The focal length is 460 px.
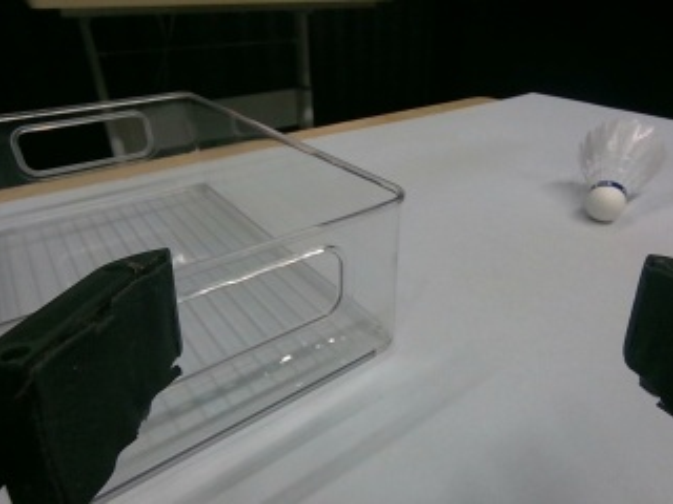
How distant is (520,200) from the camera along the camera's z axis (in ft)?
1.153

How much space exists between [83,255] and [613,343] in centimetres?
30.1

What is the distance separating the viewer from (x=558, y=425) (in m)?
0.171

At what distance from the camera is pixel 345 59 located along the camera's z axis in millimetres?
1661

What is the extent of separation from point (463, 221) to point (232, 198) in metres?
0.172

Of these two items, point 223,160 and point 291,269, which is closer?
point 291,269

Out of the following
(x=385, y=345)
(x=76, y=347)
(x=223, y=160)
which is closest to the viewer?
(x=76, y=347)

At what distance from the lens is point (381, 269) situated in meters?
0.182

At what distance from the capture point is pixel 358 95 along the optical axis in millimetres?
1742

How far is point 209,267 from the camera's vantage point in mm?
139

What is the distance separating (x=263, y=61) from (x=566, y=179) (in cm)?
141.0

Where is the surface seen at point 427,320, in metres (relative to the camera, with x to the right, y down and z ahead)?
(0.046, 0.034, 0.227)

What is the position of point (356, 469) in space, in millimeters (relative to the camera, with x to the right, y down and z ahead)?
(7, 76, 158)

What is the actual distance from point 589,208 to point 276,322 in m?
0.239

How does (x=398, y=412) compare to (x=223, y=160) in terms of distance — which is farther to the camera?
(x=223, y=160)

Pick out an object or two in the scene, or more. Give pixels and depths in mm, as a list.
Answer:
- shuttlecock [617, 166]: 322 mm

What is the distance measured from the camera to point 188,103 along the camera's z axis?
0.345 m

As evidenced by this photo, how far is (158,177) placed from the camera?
14.49 inches
